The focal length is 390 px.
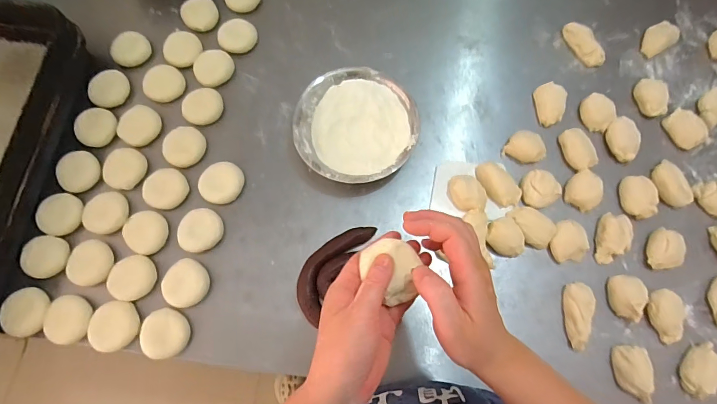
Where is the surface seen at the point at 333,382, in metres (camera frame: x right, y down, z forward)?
(-0.019, 0.136, 0.294)

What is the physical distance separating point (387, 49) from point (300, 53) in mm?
155

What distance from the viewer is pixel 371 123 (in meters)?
0.624

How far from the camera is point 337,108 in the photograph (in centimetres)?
63.1

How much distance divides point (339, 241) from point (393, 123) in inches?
8.05

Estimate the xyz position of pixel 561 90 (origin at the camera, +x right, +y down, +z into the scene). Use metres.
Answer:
(0.337, -0.185, 0.645)

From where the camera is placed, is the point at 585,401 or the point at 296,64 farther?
the point at 296,64

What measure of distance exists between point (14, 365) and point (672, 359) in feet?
5.620

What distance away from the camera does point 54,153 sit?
2.030 ft

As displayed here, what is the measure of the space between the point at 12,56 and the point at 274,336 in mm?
624

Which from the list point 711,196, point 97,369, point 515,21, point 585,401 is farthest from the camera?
point 97,369

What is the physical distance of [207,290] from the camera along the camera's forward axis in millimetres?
571

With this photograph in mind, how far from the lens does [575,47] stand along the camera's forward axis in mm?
688

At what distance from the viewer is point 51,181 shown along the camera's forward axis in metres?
0.614

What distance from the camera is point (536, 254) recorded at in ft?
1.959

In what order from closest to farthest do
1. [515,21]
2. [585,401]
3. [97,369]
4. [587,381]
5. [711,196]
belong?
1. [585,401]
2. [587,381]
3. [711,196]
4. [515,21]
5. [97,369]

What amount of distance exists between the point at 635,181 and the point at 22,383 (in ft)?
5.763

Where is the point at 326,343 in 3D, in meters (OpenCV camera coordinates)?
(-0.026, 0.112, 0.309)

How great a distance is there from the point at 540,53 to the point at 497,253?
0.381 m

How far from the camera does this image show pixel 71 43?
632mm

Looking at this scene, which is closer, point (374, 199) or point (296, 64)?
point (374, 199)

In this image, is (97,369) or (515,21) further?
(97,369)

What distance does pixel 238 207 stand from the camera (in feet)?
2.029
